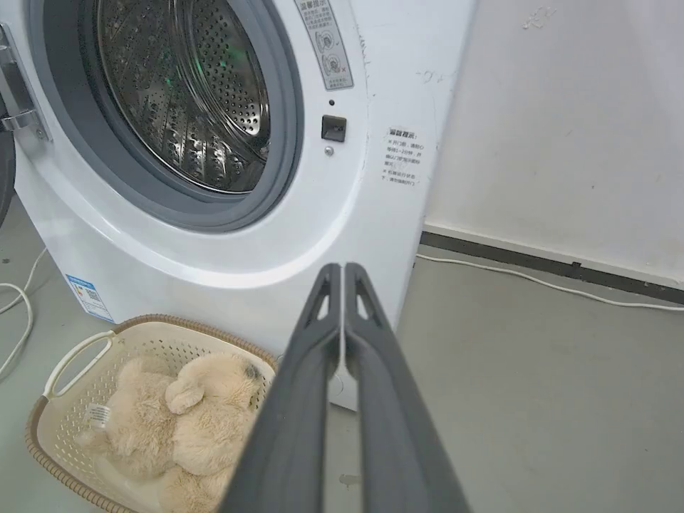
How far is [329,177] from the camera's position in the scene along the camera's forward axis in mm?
348

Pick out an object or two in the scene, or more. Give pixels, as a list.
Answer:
- white cable (562, 288)

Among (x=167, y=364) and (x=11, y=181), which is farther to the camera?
(x=167, y=364)

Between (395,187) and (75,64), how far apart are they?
1.423 ft

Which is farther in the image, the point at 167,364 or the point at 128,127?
the point at 167,364

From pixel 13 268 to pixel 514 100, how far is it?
1.224 m

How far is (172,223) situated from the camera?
472mm

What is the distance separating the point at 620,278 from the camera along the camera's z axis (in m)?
0.843

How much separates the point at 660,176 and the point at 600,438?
53.1 cm

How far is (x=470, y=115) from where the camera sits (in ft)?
2.479

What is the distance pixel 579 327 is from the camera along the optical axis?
77.9 centimetres

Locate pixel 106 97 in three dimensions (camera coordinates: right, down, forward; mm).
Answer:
(-327, -220, 465)

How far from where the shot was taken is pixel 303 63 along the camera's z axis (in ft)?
0.959

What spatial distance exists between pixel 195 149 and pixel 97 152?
0.145 metres

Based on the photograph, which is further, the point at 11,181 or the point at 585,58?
the point at 585,58

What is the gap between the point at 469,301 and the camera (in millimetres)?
831

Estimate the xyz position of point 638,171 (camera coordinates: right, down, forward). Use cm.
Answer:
(60.9, -17.5, 71.0)

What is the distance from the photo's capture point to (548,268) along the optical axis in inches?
35.09
